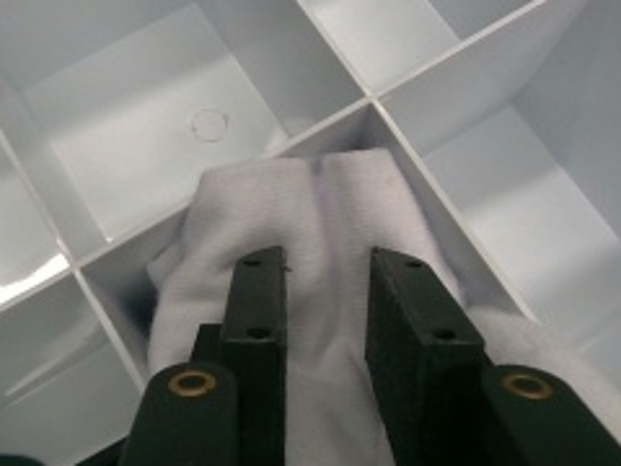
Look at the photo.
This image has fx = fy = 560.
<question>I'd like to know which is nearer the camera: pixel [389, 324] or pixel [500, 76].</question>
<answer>Pixel [389, 324].</answer>
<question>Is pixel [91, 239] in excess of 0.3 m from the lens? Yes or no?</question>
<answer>No.</answer>
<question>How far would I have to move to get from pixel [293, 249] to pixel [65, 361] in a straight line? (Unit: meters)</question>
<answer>0.08 m.</answer>
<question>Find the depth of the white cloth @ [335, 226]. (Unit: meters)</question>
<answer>0.09 m.</answer>
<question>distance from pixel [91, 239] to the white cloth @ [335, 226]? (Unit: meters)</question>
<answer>0.07 m.</answer>
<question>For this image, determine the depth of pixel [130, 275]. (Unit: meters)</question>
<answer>0.10 m.</answer>
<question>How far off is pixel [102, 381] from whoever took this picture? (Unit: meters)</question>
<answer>0.14 m.</answer>
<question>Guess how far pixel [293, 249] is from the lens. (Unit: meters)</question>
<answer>0.09 m.</answer>
